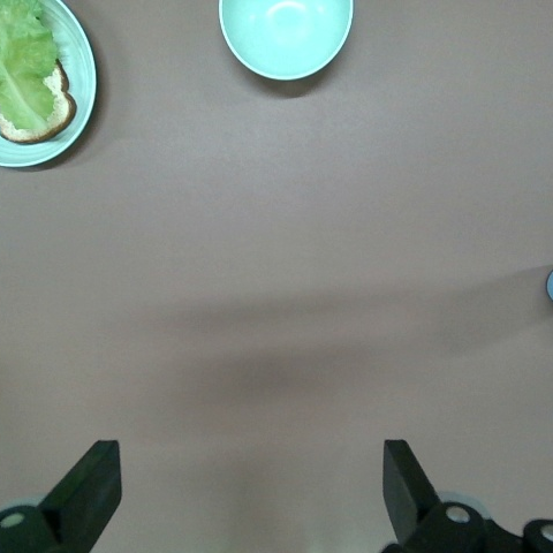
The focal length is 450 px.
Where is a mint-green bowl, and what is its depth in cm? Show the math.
Location: (283, 39)
Edges: (226, 40), (345, 40)
Size in pixels = 345 - 226 = 119 px
Real size ≈ 12.3 cm
Depth = focal length * real size / size in pixels = 450 * 12.3 / 119 = 46.5 cm
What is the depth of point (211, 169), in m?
0.527
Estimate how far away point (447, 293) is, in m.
0.553
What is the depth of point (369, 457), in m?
0.597
